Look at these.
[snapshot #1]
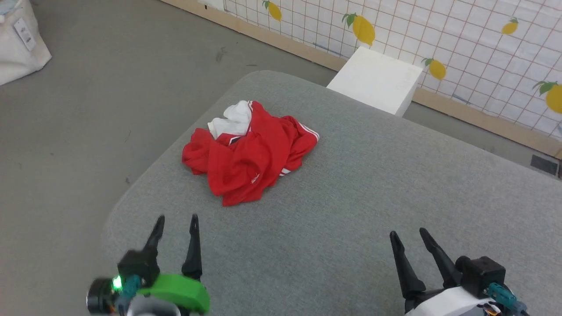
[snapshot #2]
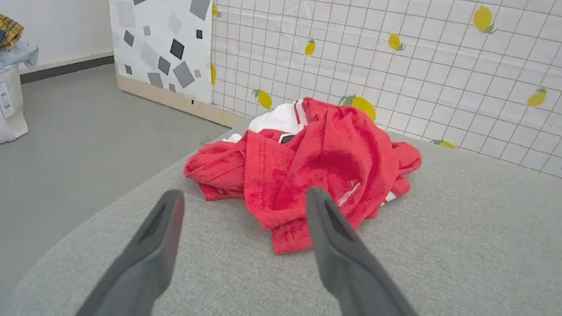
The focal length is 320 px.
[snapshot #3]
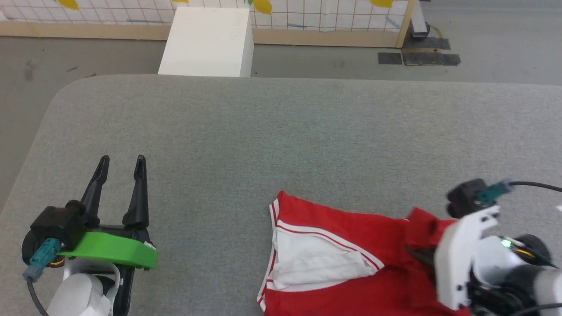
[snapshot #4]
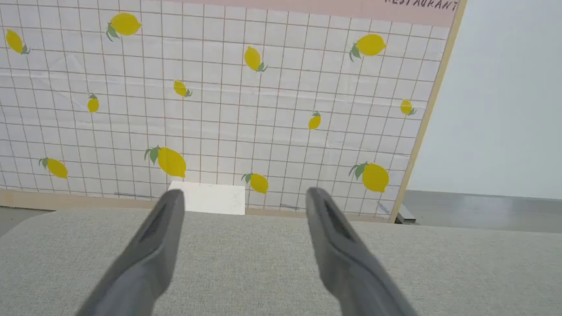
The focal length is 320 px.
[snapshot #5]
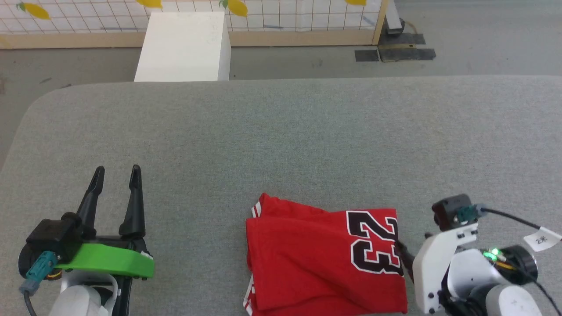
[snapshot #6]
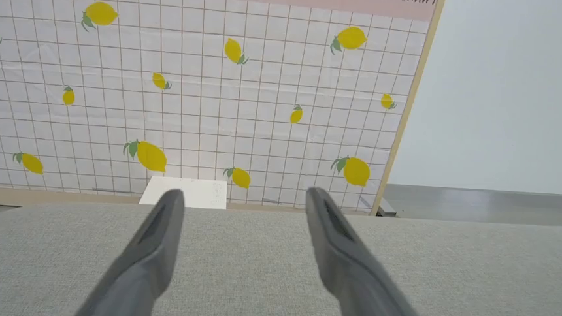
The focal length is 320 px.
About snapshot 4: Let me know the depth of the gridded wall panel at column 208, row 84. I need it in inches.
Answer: 32.3
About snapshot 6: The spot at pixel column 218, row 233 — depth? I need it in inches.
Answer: 14.2
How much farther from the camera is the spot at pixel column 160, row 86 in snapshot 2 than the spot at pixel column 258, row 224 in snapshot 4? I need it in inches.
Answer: 38.2
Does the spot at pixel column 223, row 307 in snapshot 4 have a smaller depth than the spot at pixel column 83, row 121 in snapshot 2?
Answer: Yes.
